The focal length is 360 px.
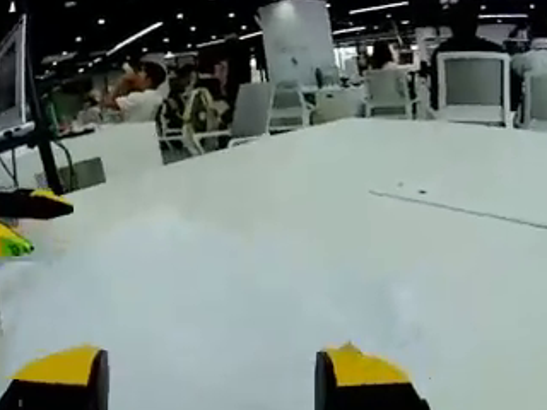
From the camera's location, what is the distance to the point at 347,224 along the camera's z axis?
34.8cm

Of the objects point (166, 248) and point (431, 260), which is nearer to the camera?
point (431, 260)

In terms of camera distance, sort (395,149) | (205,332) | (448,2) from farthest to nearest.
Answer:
1. (448,2)
2. (395,149)
3. (205,332)

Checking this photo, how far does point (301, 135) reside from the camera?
884 millimetres

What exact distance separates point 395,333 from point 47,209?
32.1 cm

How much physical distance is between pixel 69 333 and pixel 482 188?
0.453 metres

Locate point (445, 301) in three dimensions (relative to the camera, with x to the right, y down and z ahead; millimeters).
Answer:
(114, 62, 211)

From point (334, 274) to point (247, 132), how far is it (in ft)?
6.936

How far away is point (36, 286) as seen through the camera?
0.877 ft

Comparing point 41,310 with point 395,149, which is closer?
point 41,310

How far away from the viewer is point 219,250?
0.322 meters

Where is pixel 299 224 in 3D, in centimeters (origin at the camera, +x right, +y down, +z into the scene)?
(2.7, 2.0, 35.9)

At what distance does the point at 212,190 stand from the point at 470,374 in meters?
0.419

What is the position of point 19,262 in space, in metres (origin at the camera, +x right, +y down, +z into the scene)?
(-0.271, 0.066, 0.316)

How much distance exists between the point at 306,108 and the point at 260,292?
3358mm

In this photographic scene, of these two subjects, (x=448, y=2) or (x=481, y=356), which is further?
(x=448, y=2)

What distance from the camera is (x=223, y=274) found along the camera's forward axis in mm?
278

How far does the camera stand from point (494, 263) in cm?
24.0

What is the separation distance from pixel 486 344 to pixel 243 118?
7.642 ft

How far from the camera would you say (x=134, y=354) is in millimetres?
190

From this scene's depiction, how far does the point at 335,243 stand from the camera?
31.2 cm

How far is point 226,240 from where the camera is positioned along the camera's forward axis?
1.126ft

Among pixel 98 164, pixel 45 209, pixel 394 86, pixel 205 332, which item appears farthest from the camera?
pixel 394 86
